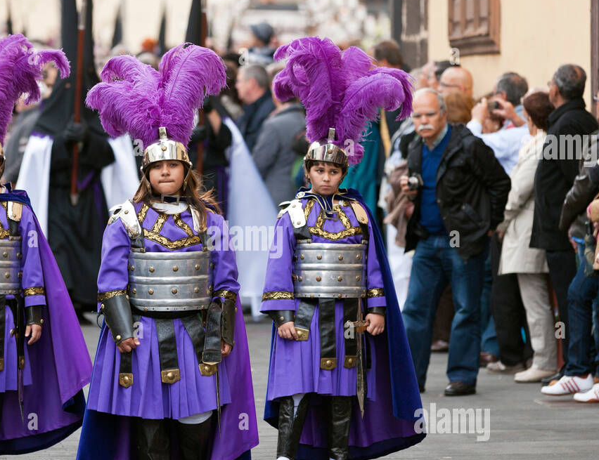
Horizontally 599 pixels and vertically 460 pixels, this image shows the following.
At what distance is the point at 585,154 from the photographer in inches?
420

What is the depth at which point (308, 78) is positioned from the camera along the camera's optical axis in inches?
326

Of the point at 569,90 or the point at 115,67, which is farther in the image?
the point at 569,90

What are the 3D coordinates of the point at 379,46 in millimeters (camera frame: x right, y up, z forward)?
(634, 1461, 13421)

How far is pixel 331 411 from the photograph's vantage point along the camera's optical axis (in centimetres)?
795

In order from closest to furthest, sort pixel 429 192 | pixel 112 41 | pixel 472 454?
pixel 472 454
pixel 429 192
pixel 112 41

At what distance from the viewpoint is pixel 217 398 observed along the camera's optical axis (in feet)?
22.9

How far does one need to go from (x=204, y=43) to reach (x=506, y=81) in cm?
377

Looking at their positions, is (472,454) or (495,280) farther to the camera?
(495,280)

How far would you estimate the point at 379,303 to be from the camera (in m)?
8.03

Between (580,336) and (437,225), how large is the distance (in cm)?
114

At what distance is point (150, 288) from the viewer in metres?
6.91

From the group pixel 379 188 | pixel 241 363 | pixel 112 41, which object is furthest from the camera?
pixel 112 41

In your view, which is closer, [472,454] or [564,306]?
[472,454]

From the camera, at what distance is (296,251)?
7984 millimetres

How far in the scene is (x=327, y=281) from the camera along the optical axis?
7923mm

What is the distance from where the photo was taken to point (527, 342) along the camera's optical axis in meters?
12.2

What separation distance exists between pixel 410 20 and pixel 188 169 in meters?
11.1

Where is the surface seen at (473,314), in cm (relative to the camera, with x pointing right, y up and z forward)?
(112, -54, 1080)

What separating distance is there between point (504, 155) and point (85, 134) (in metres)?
4.43

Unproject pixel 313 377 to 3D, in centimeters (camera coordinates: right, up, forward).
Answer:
(6, -69, 787)

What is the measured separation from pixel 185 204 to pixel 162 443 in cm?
101

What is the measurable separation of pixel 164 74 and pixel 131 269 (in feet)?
3.01
